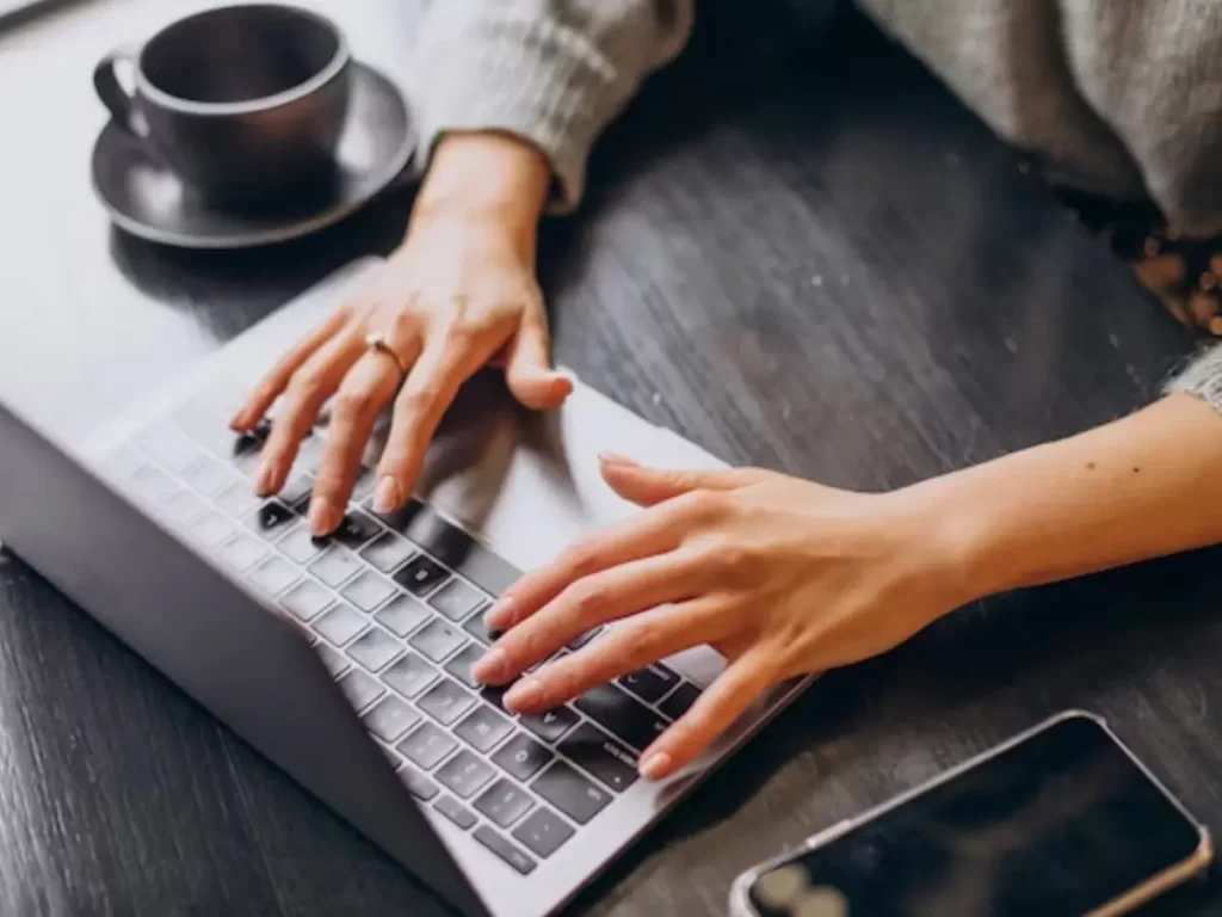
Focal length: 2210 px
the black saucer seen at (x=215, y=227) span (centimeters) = 14.6
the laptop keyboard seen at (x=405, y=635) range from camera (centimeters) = 84.2
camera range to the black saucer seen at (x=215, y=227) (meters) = 1.012
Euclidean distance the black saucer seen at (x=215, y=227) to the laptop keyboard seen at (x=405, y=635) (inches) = 10.4
